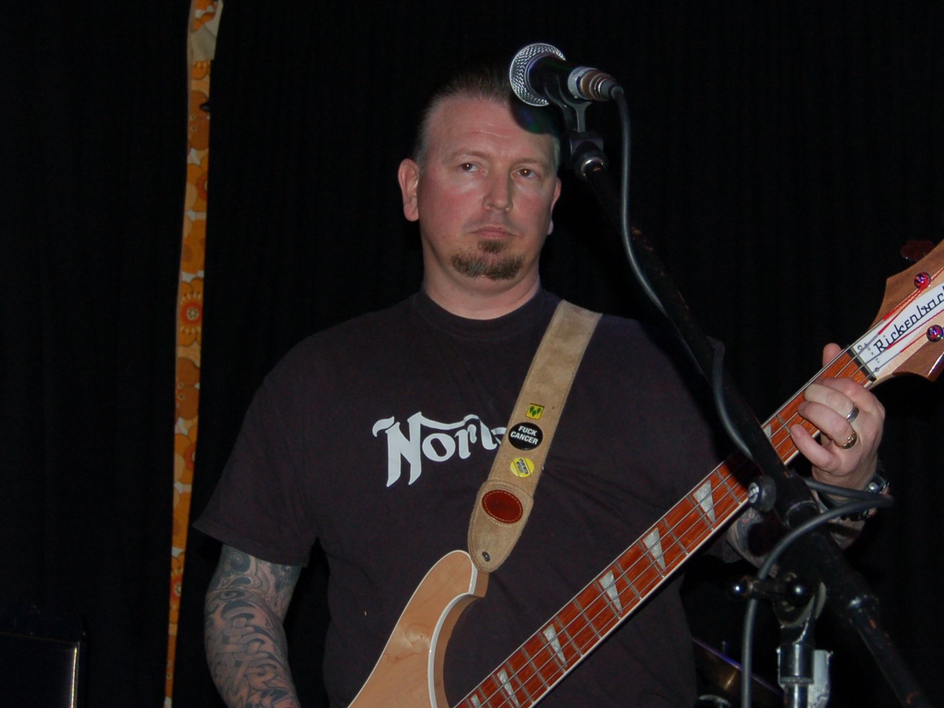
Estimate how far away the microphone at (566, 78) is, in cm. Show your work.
Edge pixels: (508, 79), (615, 80)
Physical size across the view ≈ 8.4 cm
Size in pixels = √((615 − 508)² + (80 − 79)²) = 107 px
Focal length ≈ 2490 px
Depth = focal length × physical size ÷ size in pixels = 2490 × 8.4 ÷ 107 = 195.5 cm
